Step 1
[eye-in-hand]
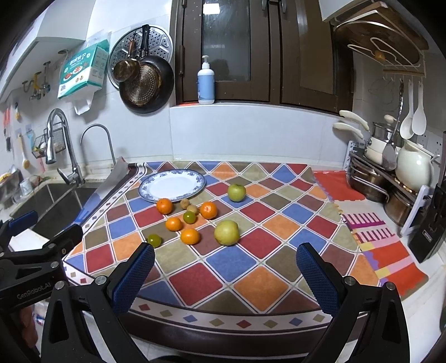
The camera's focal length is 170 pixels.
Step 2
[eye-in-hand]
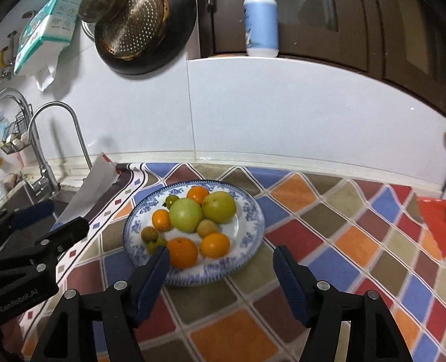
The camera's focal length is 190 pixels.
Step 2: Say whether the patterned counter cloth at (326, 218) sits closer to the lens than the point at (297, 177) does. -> Yes.
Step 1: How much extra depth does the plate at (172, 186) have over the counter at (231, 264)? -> 249 millimeters.
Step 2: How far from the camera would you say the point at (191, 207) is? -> 254 millimeters.
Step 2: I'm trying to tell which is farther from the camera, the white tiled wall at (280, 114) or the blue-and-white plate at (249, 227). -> The white tiled wall.
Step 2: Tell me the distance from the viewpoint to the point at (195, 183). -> 363 millimeters.
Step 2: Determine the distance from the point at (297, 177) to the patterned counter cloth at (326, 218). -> 91 millimeters.
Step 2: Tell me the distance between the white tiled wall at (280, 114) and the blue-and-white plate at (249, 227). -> 201 millimeters.
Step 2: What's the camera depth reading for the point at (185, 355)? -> 121 millimeters.
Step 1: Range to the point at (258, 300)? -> 222 millimeters.
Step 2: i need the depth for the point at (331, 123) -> 293 millimeters.
